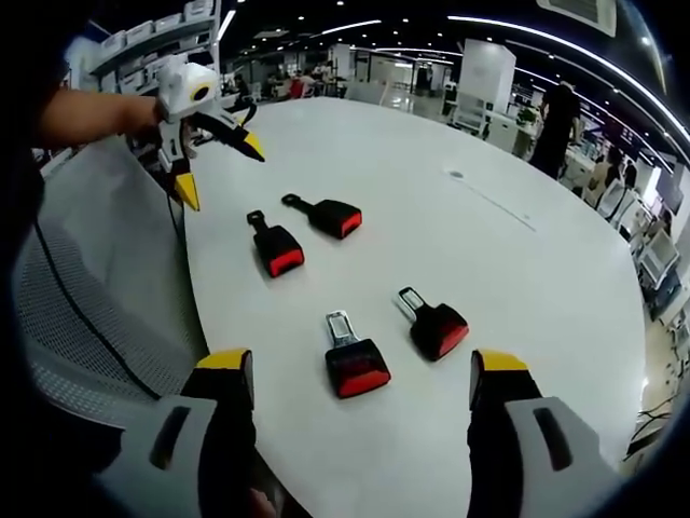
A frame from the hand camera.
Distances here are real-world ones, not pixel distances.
Straight-line distance, the point at column 253, row 270 to the point at column 341, row 172: thirteen inches.
The point at column 253, row 270 is at a depth of twelve inches.
The point at column 345, row 274 lies at a distance from the point at column 505, row 312 of about nine inches.
Between the point at column 392, row 380 and the point at column 345, row 274, the one closer to the camera is the point at column 392, row 380.
From the viewpoint of this photo, the point at column 239, row 325 is nine inches away.
In camera coordinates, the point at column 184, row 153 has a depth of nine inches.
Ranking the point at column 505, row 312 and the point at column 341, row 172 by depth, the farther comes out as the point at column 341, row 172.
